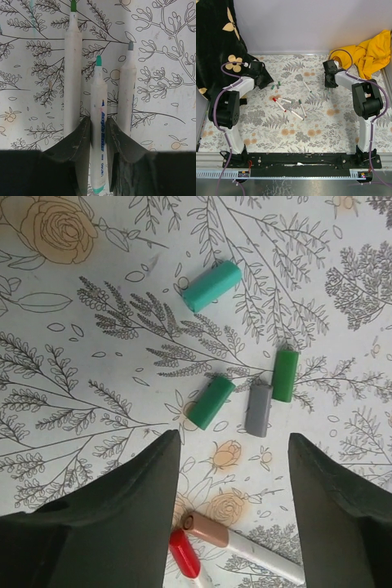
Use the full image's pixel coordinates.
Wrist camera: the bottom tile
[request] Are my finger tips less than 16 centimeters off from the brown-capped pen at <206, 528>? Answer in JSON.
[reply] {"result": true}
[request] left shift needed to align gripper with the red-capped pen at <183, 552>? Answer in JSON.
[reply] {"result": true}
